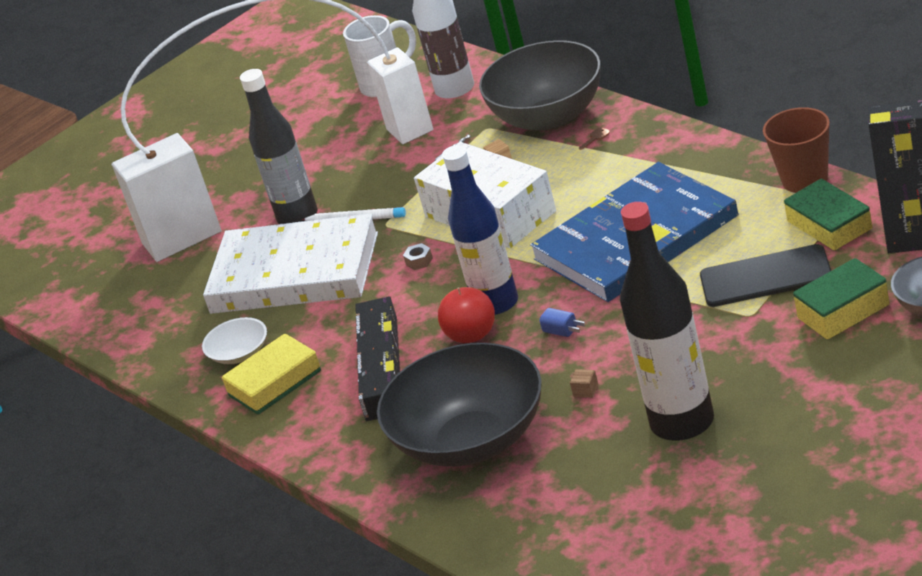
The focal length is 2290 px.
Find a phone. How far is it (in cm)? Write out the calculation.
Location: (763, 275)
Endpoints: (703, 288), (828, 261)
Size in pixels = √((828 - 703)² + (288 - 261)²) = 128 px
Real size ≈ 15.6 cm
Depth = focal length × real size / size in pixels = 2290 × 15.6 / 128 = 279.1 cm
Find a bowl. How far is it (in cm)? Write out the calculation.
Location: (461, 404)
Endpoints: (381, 425), (540, 385)
Size in pixels = √((540 - 381)² + (425 - 385)²) = 164 px
Real size ≈ 19.4 cm
Depth = focal length × real size / size in pixels = 2290 × 19.4 / 164 = 270.9 cm
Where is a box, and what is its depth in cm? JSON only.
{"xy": [503, 187], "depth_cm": 299.8}
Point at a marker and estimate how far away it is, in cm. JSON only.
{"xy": [374, 213], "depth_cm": 312.0}
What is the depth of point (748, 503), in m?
2.51
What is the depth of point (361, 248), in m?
3.03
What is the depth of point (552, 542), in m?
2.53
